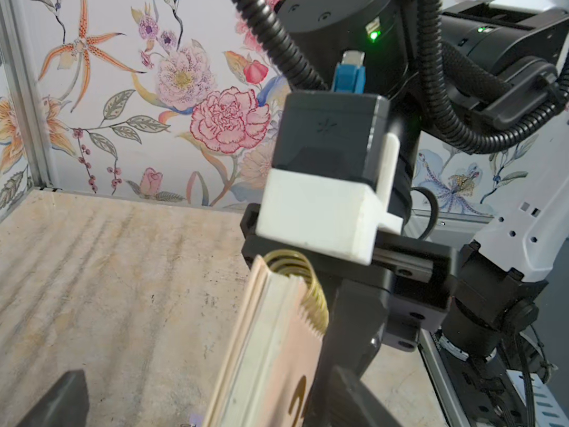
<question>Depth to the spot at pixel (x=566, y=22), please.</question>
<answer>23.4 centimeters.</answer>
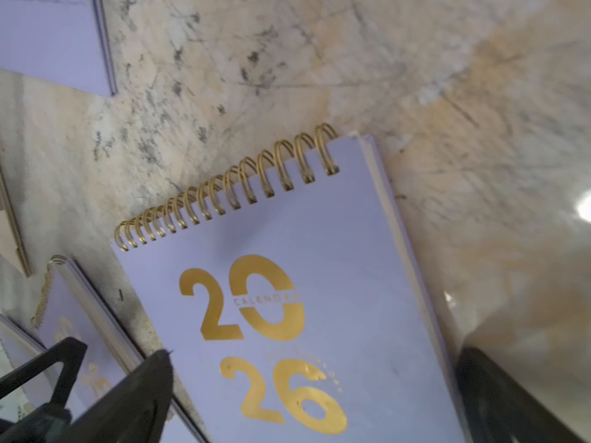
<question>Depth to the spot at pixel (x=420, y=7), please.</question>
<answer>6.8 centimeters.</answer>
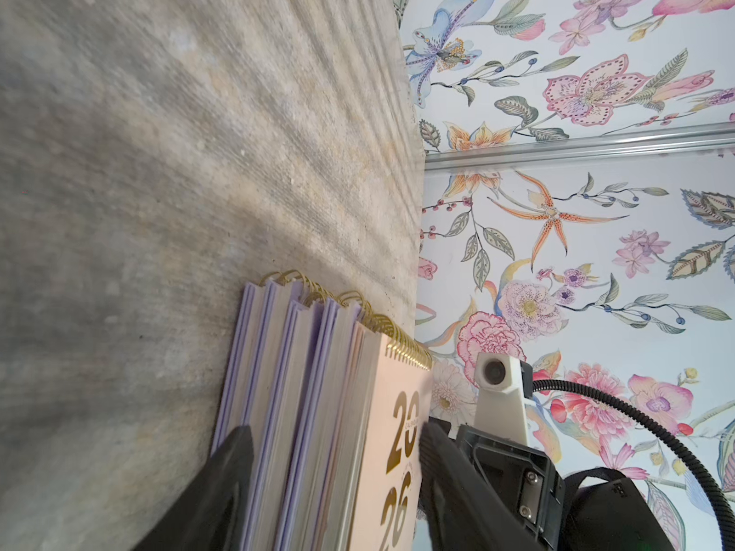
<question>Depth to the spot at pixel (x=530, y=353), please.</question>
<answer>67.5 centimeters.</answer>
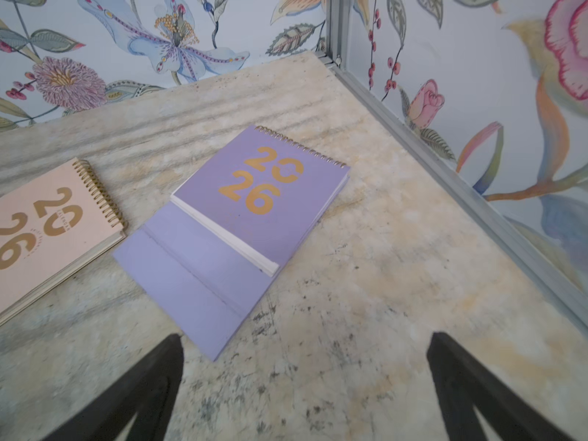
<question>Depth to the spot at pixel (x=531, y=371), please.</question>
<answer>17.1 centimeters.</answer>
